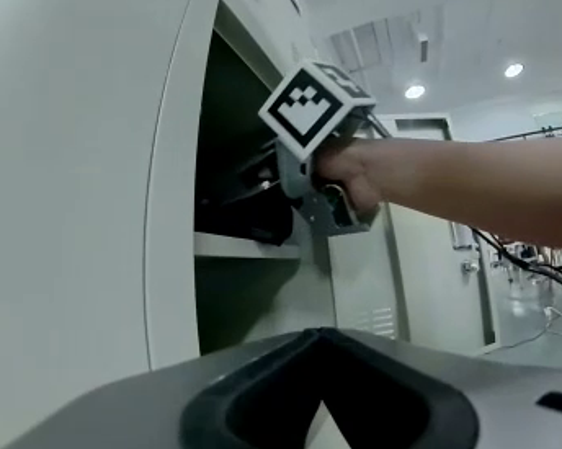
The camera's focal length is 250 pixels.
So how far is the spot at <303, 30> from the spot at <419, 351>? Use centimetres. A rough figure will do. Use a full sentence.
Answer: The distance separating the spot at <303, 30> and the spot at <419, 351> is roughly 60 cm.
At what distance from the camera does the spot at <226, 312> appear? Use centimetres. A rough figure will do. Use a full sentence.
Answer: The camera is separated from the spot at <226, 312> by 44 cm.
Find the depth of the spot at <525, 126>. Use centimetres. A rough figure will do. Use a full sentence.
Answer: The distance between the camera and the spot at <525, 126> comes out to 368 cm.
please estimate depth for the spot at <355, 44>
Use centimetres. A rough figure will do. Use a full sentence.
Answer: In this image, the depth of the spot at <355, 44> is roughly 376 cm.
How much is the distance from the spot at <226, 312> to the spot at <355, 44>? Use centimetres. A rough figure will do. Use a full sentence.
Answer: The 3D distance between the spot at <226, 312> and the spot at <355, 44> comes to 505 cm.
The spot at <419, 351> or the spot at <303, 30>: which one is nearer the camera? Use a full sentence.
Answer: From the camera's viewpoint, the closer of the spot at <419, 351> and the spot at <303, 30> is the spot at <419, 351>.
The spot at <182, 126> or the spot at <325, 257>, farther from camera? Use a full sentence.
Answer: Of the pair the spot at <182, 126> and the spot at <325, 257>, the one farther out is the spot at <325, 257>.
